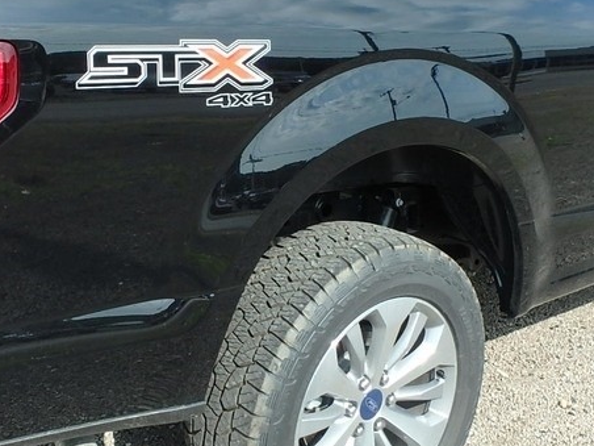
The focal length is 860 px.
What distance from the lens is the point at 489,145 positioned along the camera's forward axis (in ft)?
7.74

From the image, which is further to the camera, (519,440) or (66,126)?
(519,440)

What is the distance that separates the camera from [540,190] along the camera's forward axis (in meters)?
2.57

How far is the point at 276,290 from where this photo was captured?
1987mm

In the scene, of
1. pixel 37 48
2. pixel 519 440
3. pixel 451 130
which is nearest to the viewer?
pixel 37 48

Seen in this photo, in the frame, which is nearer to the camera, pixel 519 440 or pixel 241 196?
pixel 241 196

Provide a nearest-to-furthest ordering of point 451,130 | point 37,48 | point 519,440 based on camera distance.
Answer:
point 37,48 < point 451,130 < point 519,440

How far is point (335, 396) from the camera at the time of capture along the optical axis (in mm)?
2135

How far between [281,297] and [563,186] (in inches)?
43.8

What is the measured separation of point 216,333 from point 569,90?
1.34 metres

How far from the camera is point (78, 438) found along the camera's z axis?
1829 mm

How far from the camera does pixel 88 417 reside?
179 centimetres

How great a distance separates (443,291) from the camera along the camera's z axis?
229cm

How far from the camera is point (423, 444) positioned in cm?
235

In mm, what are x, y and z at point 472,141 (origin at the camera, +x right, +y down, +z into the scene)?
(467, -220, 2314)

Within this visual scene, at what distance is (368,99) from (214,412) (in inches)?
31.5

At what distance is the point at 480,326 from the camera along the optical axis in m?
2.45

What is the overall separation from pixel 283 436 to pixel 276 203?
0.53 metres

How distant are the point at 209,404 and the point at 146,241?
47 cm

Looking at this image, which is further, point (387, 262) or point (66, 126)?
point (387, 262)

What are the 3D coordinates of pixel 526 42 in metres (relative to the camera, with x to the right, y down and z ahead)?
(0.65, -0.51, 2.43)

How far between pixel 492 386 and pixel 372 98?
5.26 ft

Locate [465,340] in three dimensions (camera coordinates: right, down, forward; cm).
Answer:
(45, 31, 239)
